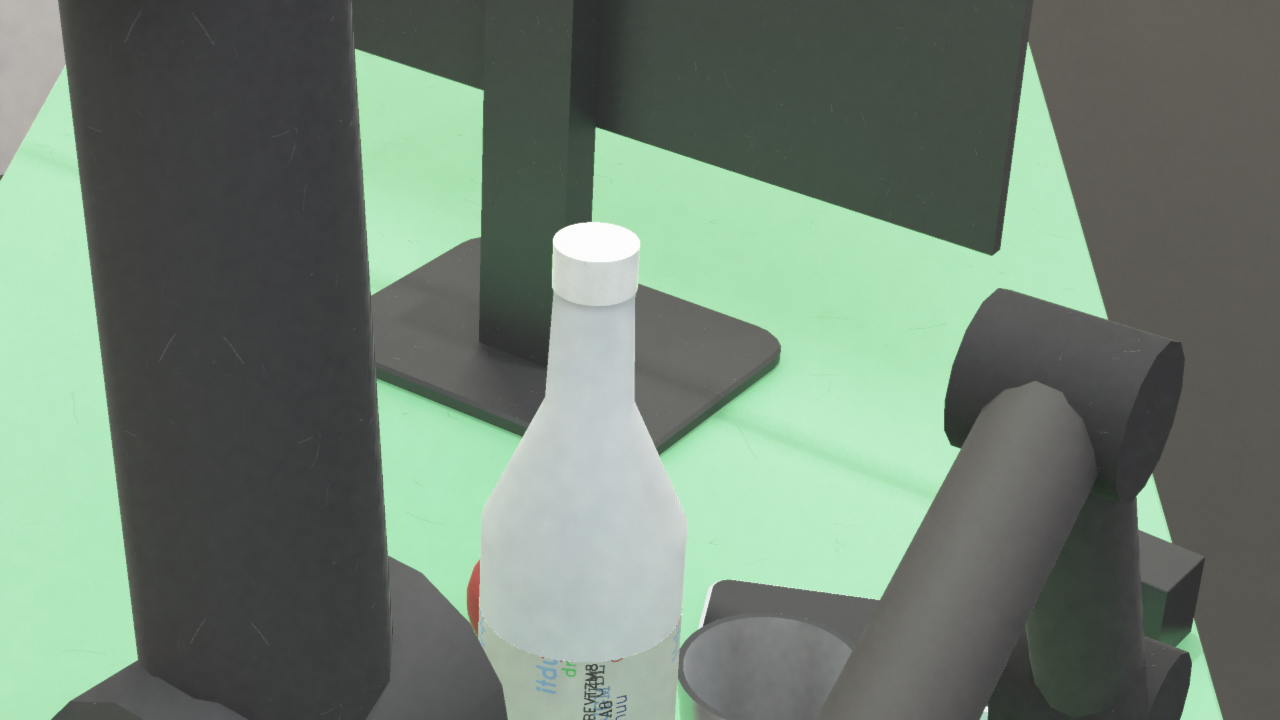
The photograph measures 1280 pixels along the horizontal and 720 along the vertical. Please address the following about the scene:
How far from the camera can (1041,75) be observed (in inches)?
159.45

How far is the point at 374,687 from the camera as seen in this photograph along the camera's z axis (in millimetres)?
762

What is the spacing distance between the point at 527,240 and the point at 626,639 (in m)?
0.47

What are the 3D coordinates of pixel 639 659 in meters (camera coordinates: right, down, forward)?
(0.000, 0.109, 0.922)

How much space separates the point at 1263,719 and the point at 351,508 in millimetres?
2035

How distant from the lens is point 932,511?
754mm

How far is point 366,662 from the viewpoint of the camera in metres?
0.75

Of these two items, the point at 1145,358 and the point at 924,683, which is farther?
the point at 1145,358

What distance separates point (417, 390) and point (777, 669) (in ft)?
1.23

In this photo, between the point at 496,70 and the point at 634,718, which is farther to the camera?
the point at 496,70

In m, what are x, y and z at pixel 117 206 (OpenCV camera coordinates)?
(-0.140, -0.041, 0.675)

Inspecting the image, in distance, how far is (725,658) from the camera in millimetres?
1044

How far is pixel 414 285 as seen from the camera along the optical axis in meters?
1.45

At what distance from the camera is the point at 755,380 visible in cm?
139.0

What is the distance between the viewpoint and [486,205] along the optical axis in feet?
4.45

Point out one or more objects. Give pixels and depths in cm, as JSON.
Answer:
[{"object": "bottle", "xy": [586, 516], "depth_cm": 89.4}]

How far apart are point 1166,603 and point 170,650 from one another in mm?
569
